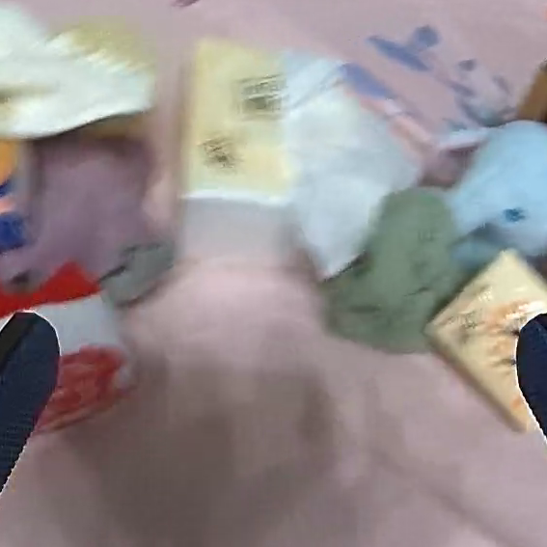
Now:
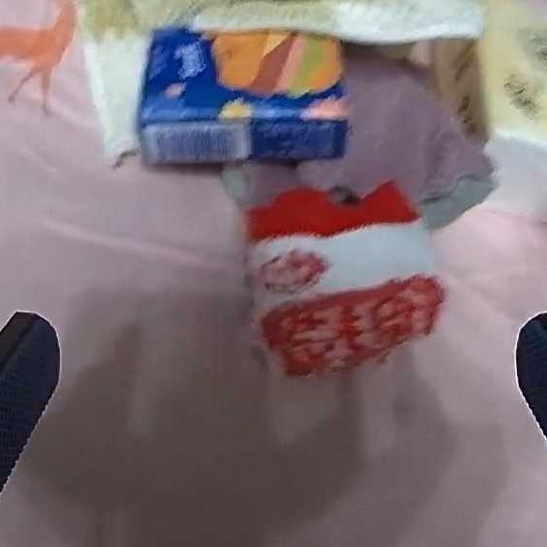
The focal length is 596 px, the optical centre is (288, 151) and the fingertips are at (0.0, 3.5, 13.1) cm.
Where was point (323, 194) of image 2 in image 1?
out of view
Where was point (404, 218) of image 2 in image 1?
[79, 294]
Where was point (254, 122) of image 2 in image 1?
out of view
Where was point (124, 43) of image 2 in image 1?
out of view
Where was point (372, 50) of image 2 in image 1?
[63, 138]
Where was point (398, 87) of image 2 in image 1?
[94, 166]
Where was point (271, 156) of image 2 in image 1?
out of view
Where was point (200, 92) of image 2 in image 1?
out of view
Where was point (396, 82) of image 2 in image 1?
[94, 162]
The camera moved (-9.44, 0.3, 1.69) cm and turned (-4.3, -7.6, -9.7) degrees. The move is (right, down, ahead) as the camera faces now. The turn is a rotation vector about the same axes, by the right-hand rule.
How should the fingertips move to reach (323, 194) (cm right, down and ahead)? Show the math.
Match in image 1: out of view, so can't triangulate
Depth ≈ 18.8 cm
Right of the camera = (x − centre x) × depth / focal length = (323 − 288) × 18.8 / 596 = 1.1 cm
Down from the camera = (y − centre y) × depth / focal length = (194 − 151) × 18.8 / 596 = 1.4 cm
From the fingertips = (right, down, depth) − fingertips = (1.1, 1.4, 18.8) − (0.0, 3.5, 13.1) = (1.1, -2.1, 5.7) cm
Between the fingers? no
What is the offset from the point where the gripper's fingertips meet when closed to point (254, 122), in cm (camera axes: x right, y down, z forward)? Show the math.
Match in image 1: out of view, so can't triangulate
Depth ≈ 19.4 cm
Right of the camera = (x − centre x) × depth / focal length = (254 − 288) × 19.4 / 596 = -1.1 cm
Down from the camera = (y − centre y) × depth / focal length = (122 − 151) × 19.4 / 596 = -0.9 cm
From the fingertips = (right, down, depth) − fingertips = (-1.1, -0.9, 19.4) − (0.0, 3.5, 13.1) = (-1.1, -4.4, 6.3) cm
Between the fingers? no
